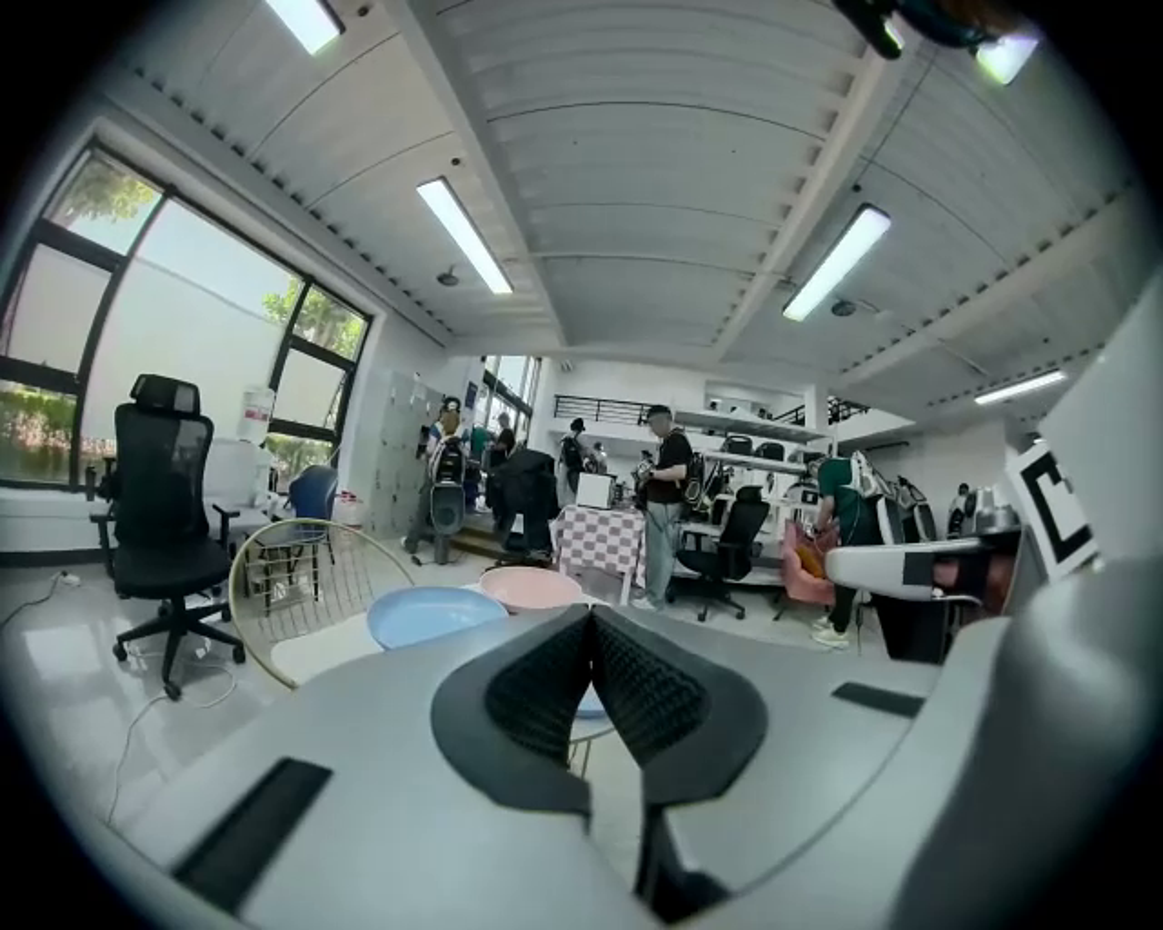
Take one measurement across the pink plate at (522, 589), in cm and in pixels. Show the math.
Physical span ≈ 24.0 cm
Edge pixels: (482, 589), (580, 589)
Span in pixels = 580 − 482 = 98 px
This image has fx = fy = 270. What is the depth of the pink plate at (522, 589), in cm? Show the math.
Distance from the camera = focal length × physical span ÷ span in pixels = 270 × 24.0 ÷ 98 = 66.1 cm
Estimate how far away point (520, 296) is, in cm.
259.4
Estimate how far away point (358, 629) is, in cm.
57.1
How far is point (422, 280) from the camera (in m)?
2.30
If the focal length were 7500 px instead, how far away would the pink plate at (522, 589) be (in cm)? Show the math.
Distance from the camera = focal length × physical span ÷ span in pixels = 7500 × 24.0 ÷ 98 = 1836.7 cm
